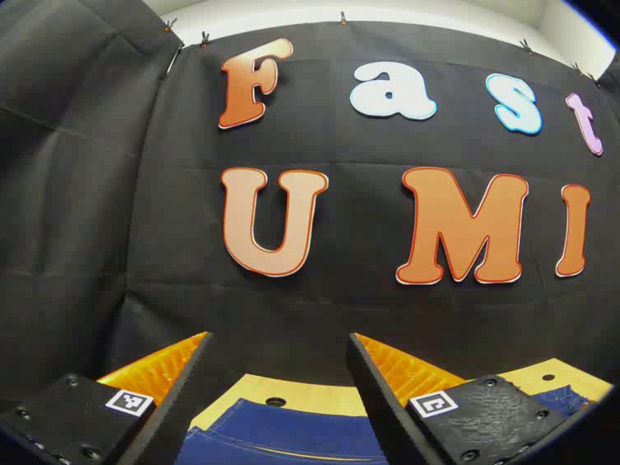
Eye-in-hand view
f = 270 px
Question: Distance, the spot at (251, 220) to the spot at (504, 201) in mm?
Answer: It comes to 635 millimeters.

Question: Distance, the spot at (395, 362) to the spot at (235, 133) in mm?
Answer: It comes to 699 millimeters.

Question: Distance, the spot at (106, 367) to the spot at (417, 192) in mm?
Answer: It comes to 1059 millimeters.

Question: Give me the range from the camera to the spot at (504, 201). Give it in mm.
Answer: Roughly 509 millimeters.

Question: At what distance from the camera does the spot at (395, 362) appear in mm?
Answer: Roughly 107 millimeters.

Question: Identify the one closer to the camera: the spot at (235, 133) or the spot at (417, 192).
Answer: It's the spot at (417, 192).

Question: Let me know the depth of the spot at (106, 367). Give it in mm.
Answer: Estimated at 547 millimeters.

